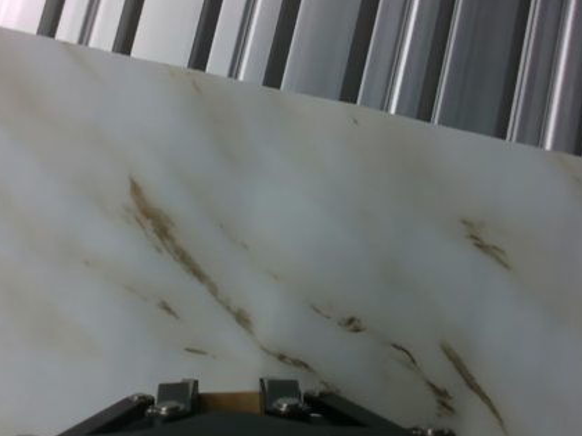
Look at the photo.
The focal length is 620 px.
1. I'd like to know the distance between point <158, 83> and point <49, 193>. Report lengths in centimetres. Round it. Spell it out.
Eight centimetres.
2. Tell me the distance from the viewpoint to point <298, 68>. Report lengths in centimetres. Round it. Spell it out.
Thirty-two centimetres.
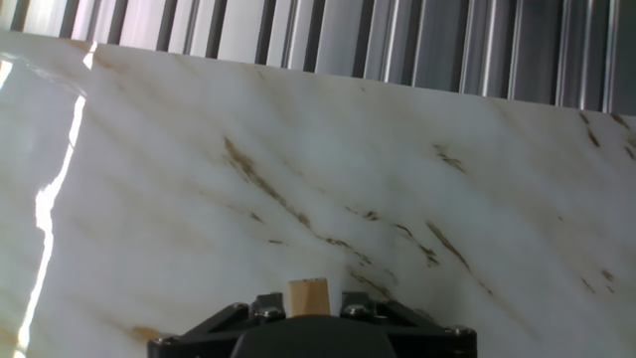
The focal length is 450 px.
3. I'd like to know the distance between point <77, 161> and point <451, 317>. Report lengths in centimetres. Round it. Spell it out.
Thirty-one centimetres.
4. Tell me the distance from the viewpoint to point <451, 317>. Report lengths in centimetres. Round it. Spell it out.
Thirty-four centimetres.
